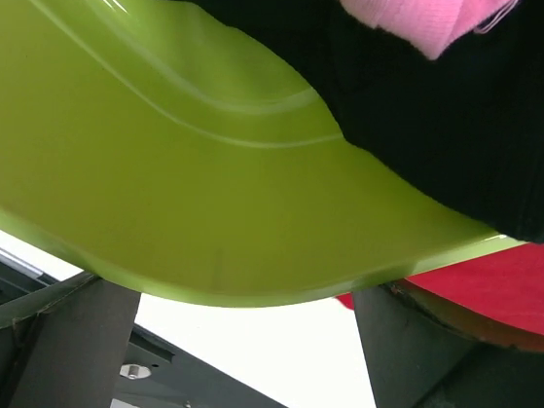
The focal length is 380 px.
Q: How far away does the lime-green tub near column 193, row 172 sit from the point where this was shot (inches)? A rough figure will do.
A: About 5 inches.
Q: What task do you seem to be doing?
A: You seem to be handling cloth items in or around a green container, perhaps sorting laundry.
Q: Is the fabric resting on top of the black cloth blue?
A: No, the fabric on top of the black cloth is pink.
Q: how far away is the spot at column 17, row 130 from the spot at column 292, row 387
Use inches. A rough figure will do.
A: About 14 inches.
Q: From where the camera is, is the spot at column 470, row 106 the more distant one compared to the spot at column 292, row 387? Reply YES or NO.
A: NO.
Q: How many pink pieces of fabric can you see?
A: There is one pink piece of fabric.
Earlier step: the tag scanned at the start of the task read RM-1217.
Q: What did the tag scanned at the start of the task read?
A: The tag read RM-1217.
